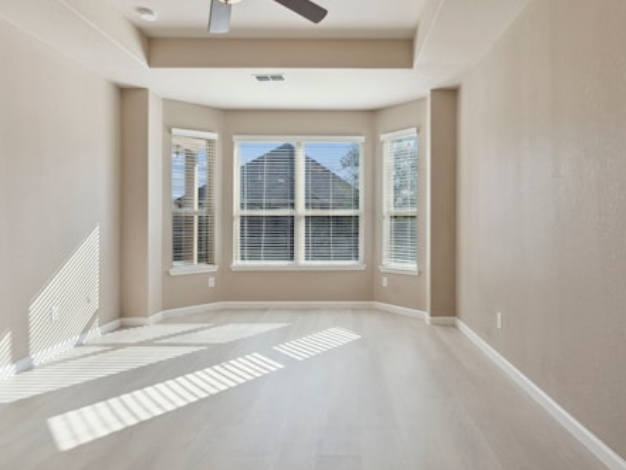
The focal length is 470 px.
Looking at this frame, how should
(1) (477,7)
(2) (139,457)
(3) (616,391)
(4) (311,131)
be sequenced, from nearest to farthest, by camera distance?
(3) (616,391)
(2) (139,457)
(1) (477,7)
(4) (311,131)

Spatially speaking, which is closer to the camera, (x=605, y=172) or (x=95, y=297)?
(x=605, y=172)

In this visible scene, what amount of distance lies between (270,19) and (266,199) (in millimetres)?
2759

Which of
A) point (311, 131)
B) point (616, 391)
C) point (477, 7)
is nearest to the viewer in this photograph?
point (616, 391)

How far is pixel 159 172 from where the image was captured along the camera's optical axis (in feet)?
19.0

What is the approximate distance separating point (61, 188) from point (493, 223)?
383cm

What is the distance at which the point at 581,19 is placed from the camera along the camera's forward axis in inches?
93.4

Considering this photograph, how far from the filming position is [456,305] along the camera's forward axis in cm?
521

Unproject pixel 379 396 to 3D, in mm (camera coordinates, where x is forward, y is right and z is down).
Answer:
(3114, 451, 1080)

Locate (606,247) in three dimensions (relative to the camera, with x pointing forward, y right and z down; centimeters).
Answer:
(213, 140, 6)

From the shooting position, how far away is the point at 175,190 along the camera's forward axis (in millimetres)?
6090

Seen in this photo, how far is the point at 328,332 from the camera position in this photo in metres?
4.97

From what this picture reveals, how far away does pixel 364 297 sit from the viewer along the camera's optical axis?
6390 millimetres

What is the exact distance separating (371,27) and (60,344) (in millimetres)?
4047

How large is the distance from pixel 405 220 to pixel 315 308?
1.68 meters

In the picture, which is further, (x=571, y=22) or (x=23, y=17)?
(x=23, y=17)

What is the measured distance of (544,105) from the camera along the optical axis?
2841 millimetres

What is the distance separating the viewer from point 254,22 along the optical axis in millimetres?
4297

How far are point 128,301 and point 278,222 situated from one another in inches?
84.2

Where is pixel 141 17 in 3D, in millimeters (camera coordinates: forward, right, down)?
(4297, -1498, -1915)

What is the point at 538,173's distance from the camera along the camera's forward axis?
2930 mm

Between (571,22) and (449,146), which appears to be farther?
(449,146)

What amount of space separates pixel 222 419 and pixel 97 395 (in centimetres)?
105
